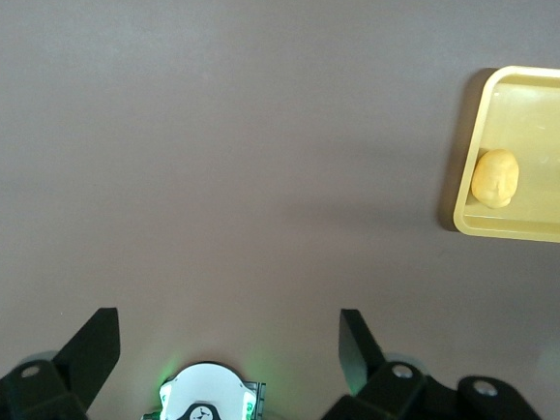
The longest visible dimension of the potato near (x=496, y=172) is 9.0 cm.
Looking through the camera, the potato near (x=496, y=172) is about 55.8 cm away.
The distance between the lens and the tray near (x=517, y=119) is 58.1 cm.
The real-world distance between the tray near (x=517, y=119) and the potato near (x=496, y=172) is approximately 10.0 cm.
